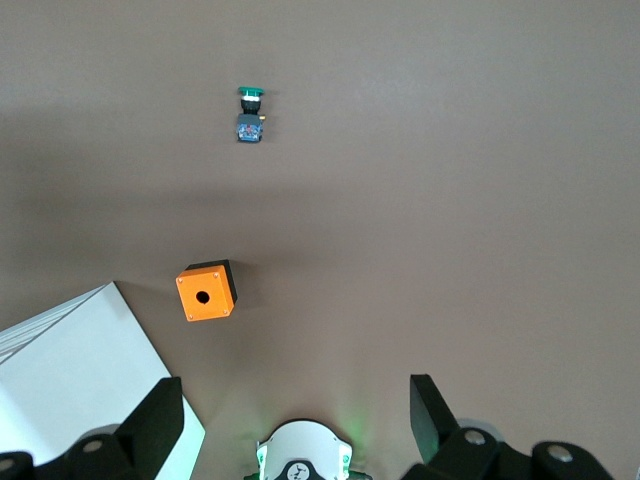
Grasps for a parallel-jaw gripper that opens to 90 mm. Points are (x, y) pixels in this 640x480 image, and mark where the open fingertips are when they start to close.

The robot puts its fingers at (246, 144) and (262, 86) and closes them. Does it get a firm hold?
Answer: Yes

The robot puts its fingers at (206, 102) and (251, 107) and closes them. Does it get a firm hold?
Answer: No

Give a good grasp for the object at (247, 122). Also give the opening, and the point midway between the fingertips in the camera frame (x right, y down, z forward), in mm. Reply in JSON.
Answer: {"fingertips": [[233, 114], [270, 116]], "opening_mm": 56, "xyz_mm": [-107, -193, 592]}

